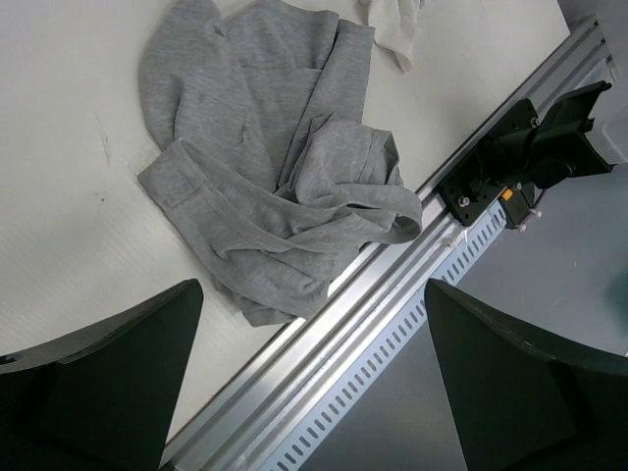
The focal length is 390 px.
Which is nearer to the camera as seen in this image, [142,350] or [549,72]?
[142,350]

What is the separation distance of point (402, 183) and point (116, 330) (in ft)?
1.283

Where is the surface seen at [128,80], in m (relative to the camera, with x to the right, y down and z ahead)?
(-0.161, -0.137, 0.326)

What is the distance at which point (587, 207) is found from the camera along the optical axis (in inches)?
23.69

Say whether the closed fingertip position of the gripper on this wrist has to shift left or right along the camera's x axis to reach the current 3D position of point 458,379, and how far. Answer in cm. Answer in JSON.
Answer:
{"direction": "right", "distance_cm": 4.5}

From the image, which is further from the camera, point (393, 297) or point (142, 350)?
point (393, 297)

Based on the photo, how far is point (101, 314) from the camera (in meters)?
0.328

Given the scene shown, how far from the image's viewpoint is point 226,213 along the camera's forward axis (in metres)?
0.343

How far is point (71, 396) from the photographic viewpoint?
0.236 ft

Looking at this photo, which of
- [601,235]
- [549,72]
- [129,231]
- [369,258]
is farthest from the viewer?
[601,235]

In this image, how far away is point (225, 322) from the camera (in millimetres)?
373

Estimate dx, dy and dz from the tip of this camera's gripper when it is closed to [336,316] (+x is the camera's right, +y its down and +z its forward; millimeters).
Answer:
(24, 65, 274)

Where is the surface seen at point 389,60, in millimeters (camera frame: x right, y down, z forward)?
(83, -206, 436)

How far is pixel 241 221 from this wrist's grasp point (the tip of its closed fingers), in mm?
200

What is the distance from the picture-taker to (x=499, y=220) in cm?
52.4

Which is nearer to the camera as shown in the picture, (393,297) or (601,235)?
(393,297)

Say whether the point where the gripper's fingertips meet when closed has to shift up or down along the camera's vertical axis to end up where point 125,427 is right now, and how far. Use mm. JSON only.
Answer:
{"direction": "down", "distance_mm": 28}

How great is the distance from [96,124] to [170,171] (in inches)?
2.70

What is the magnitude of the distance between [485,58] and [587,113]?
18.3cm

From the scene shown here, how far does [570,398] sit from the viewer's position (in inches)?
2.54

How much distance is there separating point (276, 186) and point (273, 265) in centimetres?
9.3

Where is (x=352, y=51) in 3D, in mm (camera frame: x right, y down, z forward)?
(38, -198, 398)

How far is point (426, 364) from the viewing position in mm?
482

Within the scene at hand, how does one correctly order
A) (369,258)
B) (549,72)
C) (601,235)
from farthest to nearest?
(601,235), (549,72), (369,258)

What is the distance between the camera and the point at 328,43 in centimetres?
39.5

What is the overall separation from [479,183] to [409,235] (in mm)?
135

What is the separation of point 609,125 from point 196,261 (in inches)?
15.44
